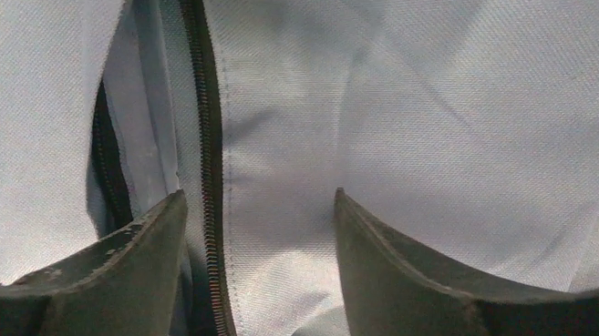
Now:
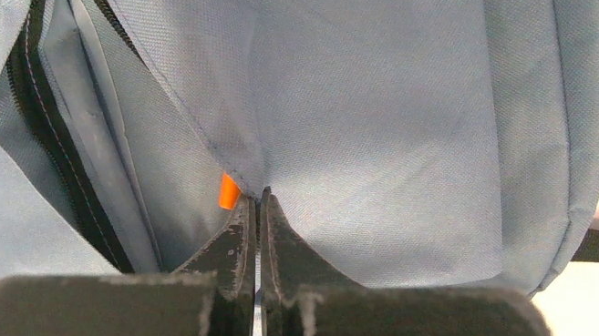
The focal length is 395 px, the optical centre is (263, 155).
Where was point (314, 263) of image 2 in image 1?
on the gripper
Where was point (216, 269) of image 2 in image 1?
on the gripper
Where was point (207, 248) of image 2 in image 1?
on the gripper
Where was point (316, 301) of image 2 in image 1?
on the gripper
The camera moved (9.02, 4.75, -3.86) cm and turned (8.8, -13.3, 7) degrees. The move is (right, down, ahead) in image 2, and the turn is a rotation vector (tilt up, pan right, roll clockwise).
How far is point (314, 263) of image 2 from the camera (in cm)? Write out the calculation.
Same point in image 1: it moves with the camera, so can't triangulate
Estimated depth: about 8.5 cm
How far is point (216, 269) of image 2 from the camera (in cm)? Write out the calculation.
Same point in image 1: it moves with the camera, so can't triangulate
Estimated depth: about 8.0 cm
